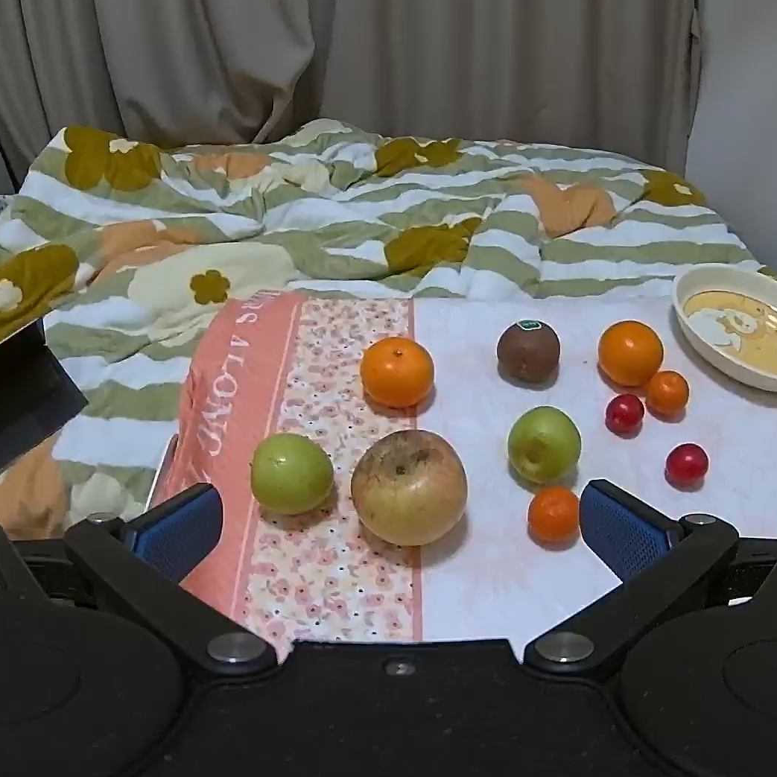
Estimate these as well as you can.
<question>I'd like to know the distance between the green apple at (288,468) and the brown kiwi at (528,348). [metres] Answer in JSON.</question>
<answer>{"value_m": 0.218}</answer>
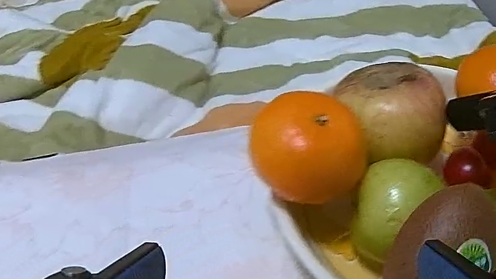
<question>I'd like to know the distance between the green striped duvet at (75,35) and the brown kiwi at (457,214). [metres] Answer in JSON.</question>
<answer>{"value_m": 0.690}</answer>
